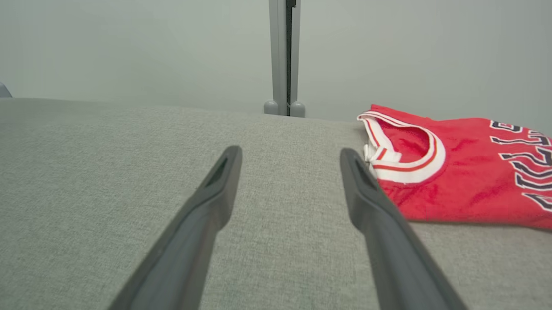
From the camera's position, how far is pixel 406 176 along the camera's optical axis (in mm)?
206

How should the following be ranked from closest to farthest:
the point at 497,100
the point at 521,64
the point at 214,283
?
the point at 214,283 < the point at 521,64 < the point at 497,100

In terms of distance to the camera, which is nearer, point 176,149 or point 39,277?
point 39,277

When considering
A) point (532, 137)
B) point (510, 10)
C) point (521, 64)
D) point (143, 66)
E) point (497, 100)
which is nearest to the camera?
point (532, 137)

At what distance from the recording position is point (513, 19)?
417 mm

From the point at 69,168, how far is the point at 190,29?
1.426 ft

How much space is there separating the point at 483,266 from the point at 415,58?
466 mm

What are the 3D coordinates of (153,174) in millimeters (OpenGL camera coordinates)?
(-121, -19, -256)

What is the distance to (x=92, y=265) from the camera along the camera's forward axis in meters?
0.184

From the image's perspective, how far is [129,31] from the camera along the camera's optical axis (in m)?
0.615

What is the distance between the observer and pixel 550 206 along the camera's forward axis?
18.5cm

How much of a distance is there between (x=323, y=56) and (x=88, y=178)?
484 mm

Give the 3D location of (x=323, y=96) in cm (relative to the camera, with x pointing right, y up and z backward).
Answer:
(12.0, 14.7, -61.2)

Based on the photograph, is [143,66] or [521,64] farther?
[143,66]

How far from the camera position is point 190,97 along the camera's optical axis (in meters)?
0.697

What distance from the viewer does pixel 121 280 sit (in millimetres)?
176

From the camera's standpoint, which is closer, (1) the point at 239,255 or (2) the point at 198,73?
(1) the point at 239,255

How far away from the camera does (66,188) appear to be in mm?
244

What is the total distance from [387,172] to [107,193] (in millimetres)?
249

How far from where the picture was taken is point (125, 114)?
37.6 cm

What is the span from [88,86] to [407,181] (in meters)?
0.901

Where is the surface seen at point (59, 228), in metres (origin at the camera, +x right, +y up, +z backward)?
(-0.174, -0.059, -0.208)

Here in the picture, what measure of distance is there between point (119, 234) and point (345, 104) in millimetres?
539
